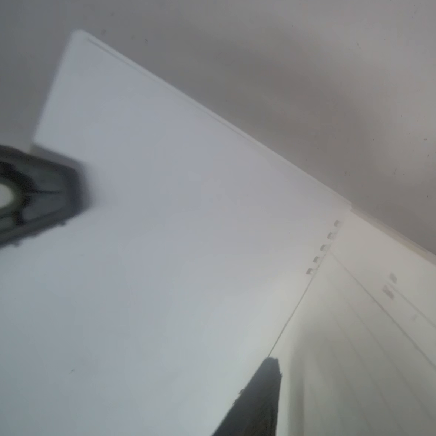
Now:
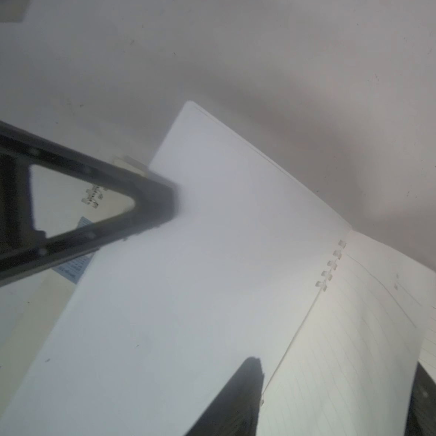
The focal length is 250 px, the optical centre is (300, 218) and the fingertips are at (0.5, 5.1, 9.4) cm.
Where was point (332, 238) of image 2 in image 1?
[322, 220]
